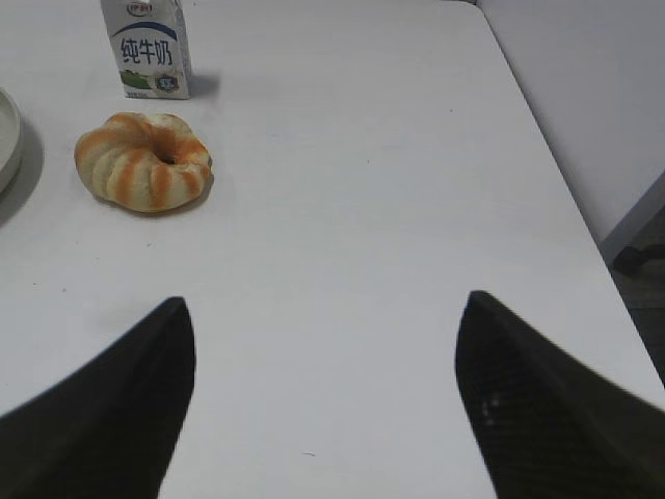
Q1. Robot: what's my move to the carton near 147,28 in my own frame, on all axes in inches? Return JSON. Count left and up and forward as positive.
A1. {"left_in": 6.3, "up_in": 1.8, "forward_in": 16.2}

